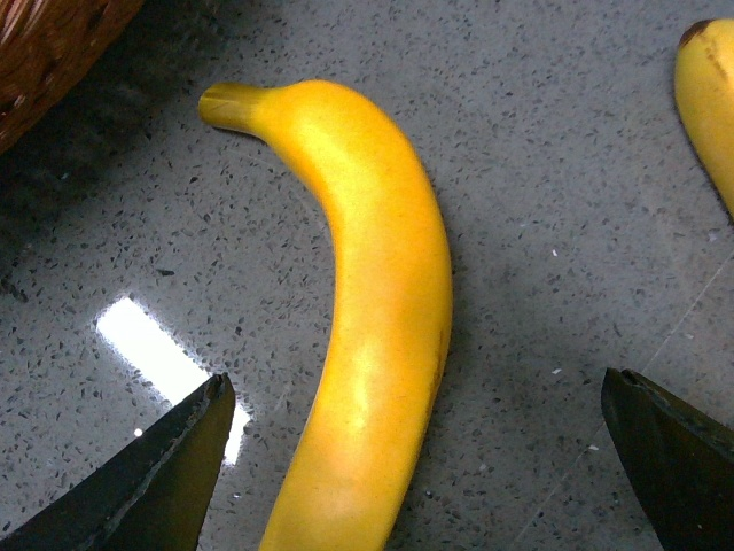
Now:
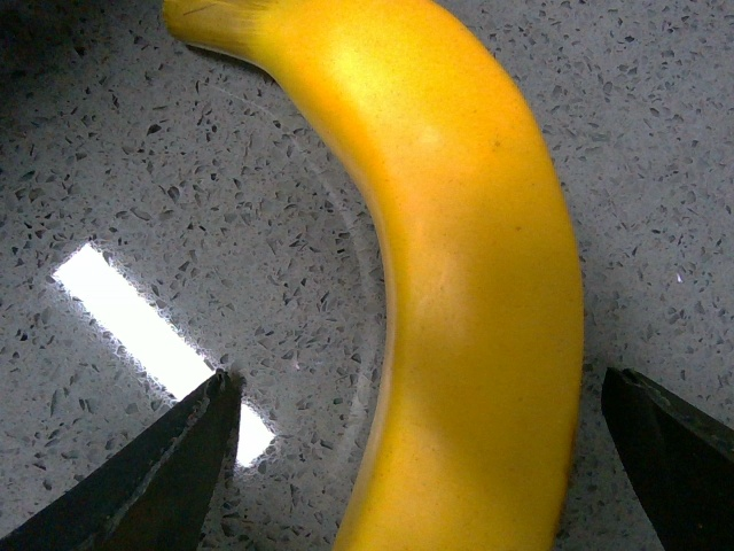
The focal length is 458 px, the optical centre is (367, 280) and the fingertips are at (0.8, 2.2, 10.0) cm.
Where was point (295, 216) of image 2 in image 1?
[284, 227]
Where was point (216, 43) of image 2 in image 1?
[230, 124]
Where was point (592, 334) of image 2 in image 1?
[491, 295]
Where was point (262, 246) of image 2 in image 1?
[263, 248]
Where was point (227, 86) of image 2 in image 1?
[238, 149]
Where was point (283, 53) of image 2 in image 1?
[269, 127]
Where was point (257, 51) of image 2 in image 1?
[254, 127]
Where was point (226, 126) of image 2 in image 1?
[238, 174]
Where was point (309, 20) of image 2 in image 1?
[282, 108]
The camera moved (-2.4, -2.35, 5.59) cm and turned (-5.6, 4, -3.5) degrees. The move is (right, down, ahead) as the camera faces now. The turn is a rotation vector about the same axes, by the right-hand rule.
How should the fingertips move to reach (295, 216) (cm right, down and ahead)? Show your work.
Same point in image 1: (284, 227)
Lens distortion: small
With the camera's turn undone = (284, 227) rotated by (5.6, -4, 3.5) degrees = (254, 174)
Parallax in y = 174 − 216 = -42 px
Pixels from centre = 174 − 280 = -106 px
Depth = (focal length × move down − pixels from centre × move ahead) / parallax = (458 × (-2.35) − (-106) × 5.59) / (-42) = (-1076.3 − (-592.54)) / (-42) = -483.76 / (-42) = 11.5 cm
Right of the camera = (x − centre x) × depth / focal length = (295 − 367) × 11.5 / 458 = -1.8 cm
Down from the camera = (y − centre y) × depth / focal length = (216 − 280) × 11.5 / 458 = -1.6 cm
Offset = (right, down, depth) − fingertips = (-1.8, -1.6, 11.5) − (0.8, 2.2, 10.0) = (-2.6, -3.8, 1.5) cm
Would the fingertips close on that exact spot? no
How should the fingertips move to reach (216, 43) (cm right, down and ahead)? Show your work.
Same point in image 1: (230, 124)
Lens distortion: small
With the camera's turn undone = (230, 124) rotated by (5.6, -4, 3.5) degrees = (200, 58)
Parallax in x = 200 − 216 = -16 px
Pixels from centre = 200 − 367 = -167 px
Depth = (focal length × move right − pixels from centre × move ahead) / parallax = (458 × (-2.4) − (-167) × 5.59) / (-16) = (-1099.2 − (-933.53)) / (-16) = -165.67 / (-16) = 10.4 cm
Right of the camera = (x − centre x) × depth / focal length = (216 − 367) × 10.4 / 458 = -3.4 cm
Down from the camera = (y − centre y) × depth / focal length = (43 − 280) × 10.4 / 458 = -5.4 cm
Offset = (right, down, depth) − fingertips = (-3.4, -5.4, 10.4) − (0.8, 2.2, 10.0) = (-4.2, -7.6, 0.4) cm
Would the fingertips close on that exact spot? no
